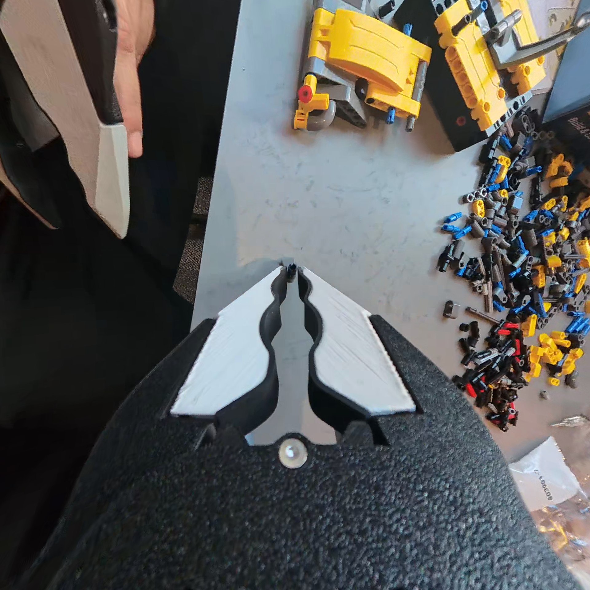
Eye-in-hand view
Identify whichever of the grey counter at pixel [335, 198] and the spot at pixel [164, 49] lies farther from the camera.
the spot at pixel [164, 49]
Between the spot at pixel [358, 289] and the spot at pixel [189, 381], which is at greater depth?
the spot at pixel [358, 289]
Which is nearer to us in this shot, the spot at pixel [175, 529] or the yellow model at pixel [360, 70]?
the spot at pixel [175, 529]
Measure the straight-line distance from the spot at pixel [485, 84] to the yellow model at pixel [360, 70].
around 8.8 cm
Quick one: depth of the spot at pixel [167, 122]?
around 27.0 cm
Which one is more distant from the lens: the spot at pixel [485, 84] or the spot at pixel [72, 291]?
the spot at pixel [72, 291]
